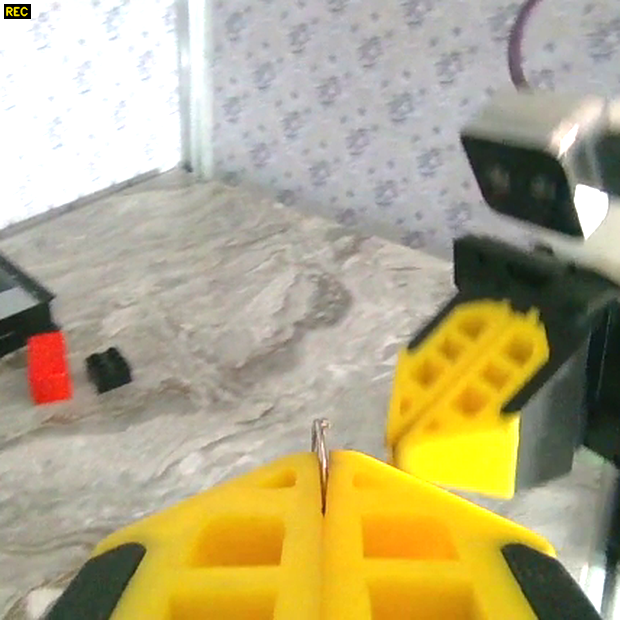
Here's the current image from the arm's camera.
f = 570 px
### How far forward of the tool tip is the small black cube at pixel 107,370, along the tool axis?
34.4 cm.

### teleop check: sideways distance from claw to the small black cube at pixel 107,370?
Left 18.6 cm.

